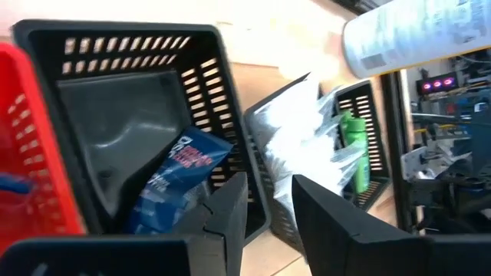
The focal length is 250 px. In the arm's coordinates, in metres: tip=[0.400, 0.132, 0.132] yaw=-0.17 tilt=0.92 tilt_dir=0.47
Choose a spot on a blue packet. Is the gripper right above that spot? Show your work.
Blue packet: pixel (178, 178)
Spot straight below the gripper: (166, 181)
Offset right in the image ≈ 0.007 m
Offset up in the image ≈ 0.002 m
Image right, in the arm's axes = (cos(yaw), sin(yaw)) = (cos(-0.17), sin(-0.17)) = (0.986, -0.169)
Image up, in the arm's axes = (-sin(yaw), cos(yaw)) = (0.169, 0.986)
Move = offset right * image right + offset up * image up = 0.007 * (0.986, -0.169) + 0.002 * (0.169, 0.986) = (0.007, 0.001) m
Goal = tip + move = (0.400, 0.132) + (0.007, 0.001) = (0.407, 0.133) m
Distance to move = sqrt(0.007^2 + 0.001^2) = 0.007 m
Lined up (within 0.02 m)? 0.007 < 0.02, so yes
